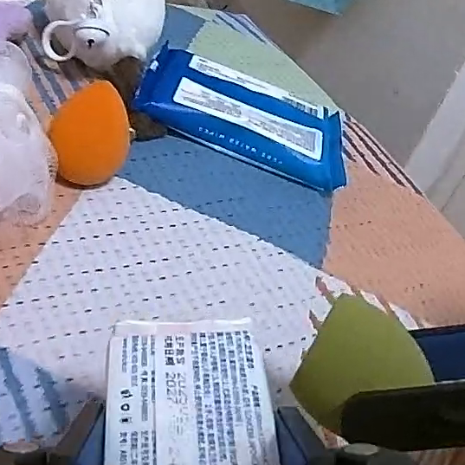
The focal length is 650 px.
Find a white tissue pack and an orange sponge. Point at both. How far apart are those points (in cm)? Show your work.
White tissue pack: at (191, 429), depth ≈ 14.7 cm
Orange sponge: at (92, 138), depth ≈ 29.7 cm
Gap across the image ≈ 10.8 cm
Depth gap = 29.7 − 14.7 = 15.0 cm
Total distance = √(gap across the image² + depth gap²) = √(10.8² + 15.0²) = 18.5 cm
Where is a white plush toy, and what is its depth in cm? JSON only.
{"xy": [105, 4], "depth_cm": 35.5}
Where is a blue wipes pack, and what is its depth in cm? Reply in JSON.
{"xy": [248, 117], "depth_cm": 36.2}
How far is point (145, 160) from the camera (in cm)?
34.5
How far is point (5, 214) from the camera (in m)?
0.283
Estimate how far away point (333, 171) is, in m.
0.366
